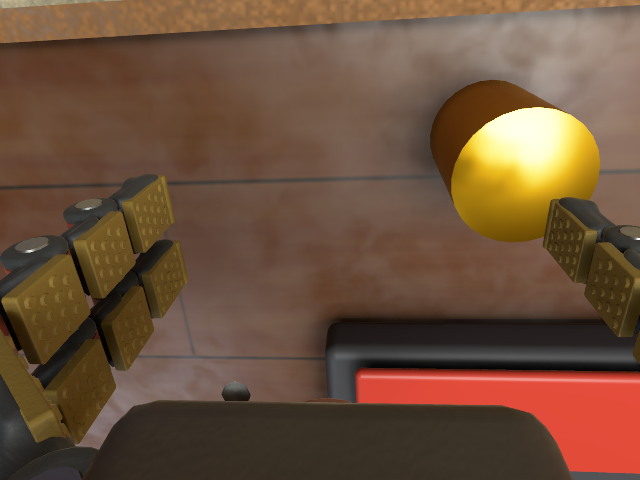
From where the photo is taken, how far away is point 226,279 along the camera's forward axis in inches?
12.49

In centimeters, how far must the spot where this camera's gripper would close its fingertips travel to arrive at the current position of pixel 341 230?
12.5

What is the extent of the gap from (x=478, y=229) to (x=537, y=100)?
0.196ft

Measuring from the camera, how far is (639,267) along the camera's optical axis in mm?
115

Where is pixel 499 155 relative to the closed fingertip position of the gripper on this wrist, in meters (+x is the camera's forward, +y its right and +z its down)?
(0.020, 0.060, -0.029)

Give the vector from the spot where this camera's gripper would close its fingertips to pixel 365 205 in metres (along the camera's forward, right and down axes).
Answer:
(0.115, 0.015, -0.016)

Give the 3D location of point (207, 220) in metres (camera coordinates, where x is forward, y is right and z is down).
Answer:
(0.298, -0.072, -0.013)

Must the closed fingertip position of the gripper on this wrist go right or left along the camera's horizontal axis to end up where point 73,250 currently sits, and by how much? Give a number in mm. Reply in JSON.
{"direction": "left", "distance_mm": 78}

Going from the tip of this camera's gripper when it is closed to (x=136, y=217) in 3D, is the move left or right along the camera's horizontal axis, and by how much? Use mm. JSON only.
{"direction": "left", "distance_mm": 70}

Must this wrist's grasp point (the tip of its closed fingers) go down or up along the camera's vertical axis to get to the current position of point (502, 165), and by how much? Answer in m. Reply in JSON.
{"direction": "up", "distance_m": 0.025}

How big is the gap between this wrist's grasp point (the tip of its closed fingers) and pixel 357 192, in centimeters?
11.5

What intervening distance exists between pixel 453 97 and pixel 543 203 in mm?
82

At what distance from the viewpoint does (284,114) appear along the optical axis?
0.861ft

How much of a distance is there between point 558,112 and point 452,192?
1.98 inches

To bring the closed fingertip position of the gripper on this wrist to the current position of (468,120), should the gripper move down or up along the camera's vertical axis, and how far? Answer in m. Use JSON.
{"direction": "up", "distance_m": 0.048}

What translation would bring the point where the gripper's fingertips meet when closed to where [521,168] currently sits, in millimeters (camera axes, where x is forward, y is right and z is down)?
(21, 70, -24)

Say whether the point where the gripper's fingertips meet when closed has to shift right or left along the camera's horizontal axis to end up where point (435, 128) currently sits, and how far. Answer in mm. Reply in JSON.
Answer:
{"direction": "right", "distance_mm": 49}

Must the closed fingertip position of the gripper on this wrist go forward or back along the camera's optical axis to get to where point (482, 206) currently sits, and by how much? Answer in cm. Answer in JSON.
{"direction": "forward", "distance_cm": 3.1}

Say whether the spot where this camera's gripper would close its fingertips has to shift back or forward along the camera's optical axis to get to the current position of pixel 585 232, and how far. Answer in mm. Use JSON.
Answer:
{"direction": "back", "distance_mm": 34}

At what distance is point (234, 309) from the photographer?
32.9 cm
